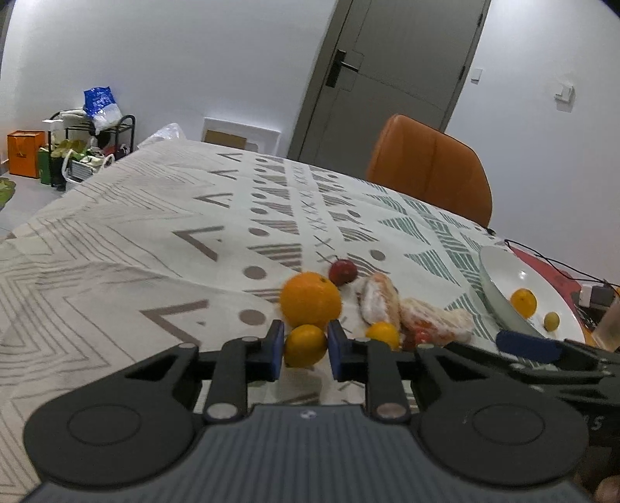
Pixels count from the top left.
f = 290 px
Which is the far one, pixel <350, 183> or pixel <274, 69>? Answer: I'd go with pixel <274, 69>.
Which is the far one, pixel <337, 401> or pixel <181, 116>? Answer: I'd go with pixel <181, 116>.
Which is the far one, pixel <236, 357> or pixel <488, 79>? Answer: I'd go with pixel <488, 79>.
If I'm looking through this camera, how far away is pixel <253, 23>? Answer: Maybe 46.3 inches.
